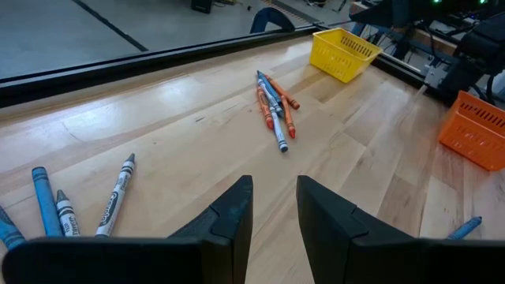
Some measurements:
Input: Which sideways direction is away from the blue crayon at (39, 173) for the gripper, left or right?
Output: right
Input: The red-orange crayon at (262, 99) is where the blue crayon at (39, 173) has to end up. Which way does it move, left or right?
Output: right
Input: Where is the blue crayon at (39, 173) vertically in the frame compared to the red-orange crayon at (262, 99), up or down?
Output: down
